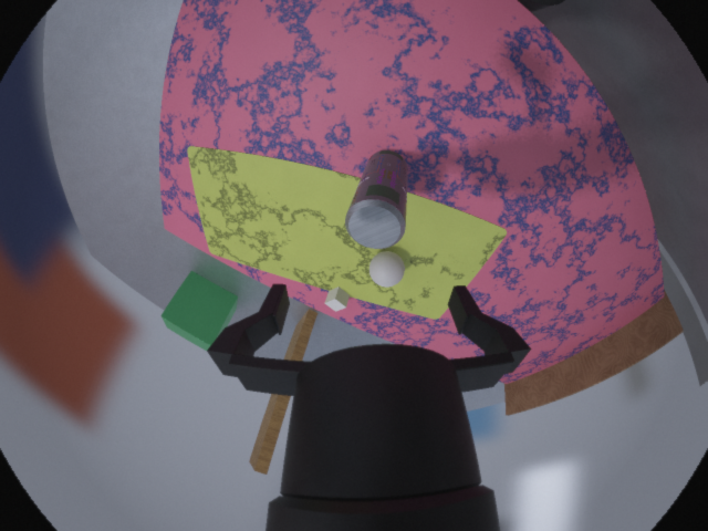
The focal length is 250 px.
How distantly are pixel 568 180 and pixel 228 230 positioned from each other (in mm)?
583

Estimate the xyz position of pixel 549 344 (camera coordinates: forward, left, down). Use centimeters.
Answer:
(51.9, -54.8, 22.2)

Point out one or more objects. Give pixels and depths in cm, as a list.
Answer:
- ball (386, 269): 36.4 cm
- block (336, 299): 47.5 cm
- can (379, 201): 19.3 cm

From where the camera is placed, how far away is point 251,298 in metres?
2.493

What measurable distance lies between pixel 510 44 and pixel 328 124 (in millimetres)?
244

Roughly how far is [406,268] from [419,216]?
0.109m

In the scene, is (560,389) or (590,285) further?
(560,389)

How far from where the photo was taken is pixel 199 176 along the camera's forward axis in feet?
1.172

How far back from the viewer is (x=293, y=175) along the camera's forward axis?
33.3 cm

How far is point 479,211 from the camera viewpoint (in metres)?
0.316

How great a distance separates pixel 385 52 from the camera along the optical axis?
0.648 ft

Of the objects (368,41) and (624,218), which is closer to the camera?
(368,41)

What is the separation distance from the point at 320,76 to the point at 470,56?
0.173m

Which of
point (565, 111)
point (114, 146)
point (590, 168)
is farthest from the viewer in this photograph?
point (114, 146)

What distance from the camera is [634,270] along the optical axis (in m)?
0.285

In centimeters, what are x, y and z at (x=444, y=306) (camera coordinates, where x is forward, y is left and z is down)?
(47.8, -18.4, 8.5)

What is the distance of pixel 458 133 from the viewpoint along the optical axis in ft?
0.813

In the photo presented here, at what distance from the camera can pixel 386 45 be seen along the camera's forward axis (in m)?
0.191
